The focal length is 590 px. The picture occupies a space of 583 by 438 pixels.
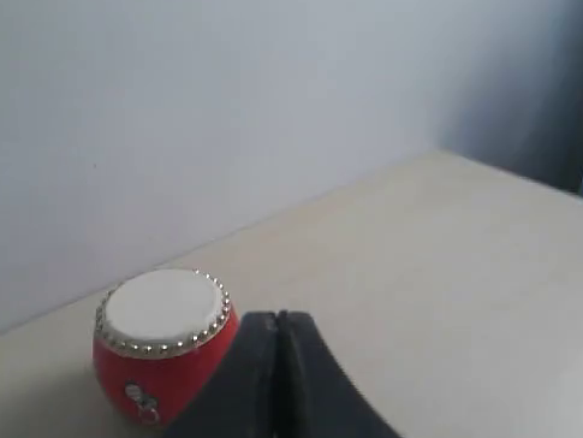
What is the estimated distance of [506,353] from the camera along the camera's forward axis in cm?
63.0

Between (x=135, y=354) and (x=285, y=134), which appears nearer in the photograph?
(x=135, y=354)

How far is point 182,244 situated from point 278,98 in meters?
0.24

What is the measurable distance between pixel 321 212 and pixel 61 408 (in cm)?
46.3

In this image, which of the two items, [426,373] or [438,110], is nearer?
[426,373]

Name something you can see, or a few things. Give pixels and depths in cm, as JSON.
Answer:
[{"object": "drum", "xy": [162, 342], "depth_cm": 50.3}]

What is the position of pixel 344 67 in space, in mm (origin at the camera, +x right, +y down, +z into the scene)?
(77, -221, 860)

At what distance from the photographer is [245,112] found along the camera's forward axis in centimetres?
77.5

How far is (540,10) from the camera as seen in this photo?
1138mm

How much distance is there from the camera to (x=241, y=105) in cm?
76.4

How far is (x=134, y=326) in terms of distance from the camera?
518 millimetres

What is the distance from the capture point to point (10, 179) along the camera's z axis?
609 millimetres

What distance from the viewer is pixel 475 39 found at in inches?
40.94

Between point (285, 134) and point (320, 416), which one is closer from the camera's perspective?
point (320, 416)

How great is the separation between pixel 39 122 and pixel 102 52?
0.10 m

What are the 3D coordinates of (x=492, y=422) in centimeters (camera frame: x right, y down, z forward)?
(18.1, 18.4, 55.1)

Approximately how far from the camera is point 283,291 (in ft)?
2.40

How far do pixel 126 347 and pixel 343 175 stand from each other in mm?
540
